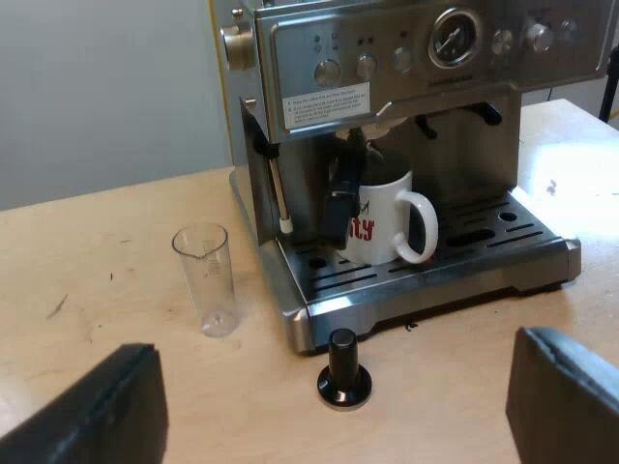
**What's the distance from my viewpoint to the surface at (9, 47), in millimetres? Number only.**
1024

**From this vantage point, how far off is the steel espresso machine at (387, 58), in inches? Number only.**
17.4

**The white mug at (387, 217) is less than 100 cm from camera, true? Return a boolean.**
True

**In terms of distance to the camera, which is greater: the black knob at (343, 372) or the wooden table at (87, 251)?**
wooden table

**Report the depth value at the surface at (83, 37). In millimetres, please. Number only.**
1051

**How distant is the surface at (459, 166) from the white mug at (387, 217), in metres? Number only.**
0.153

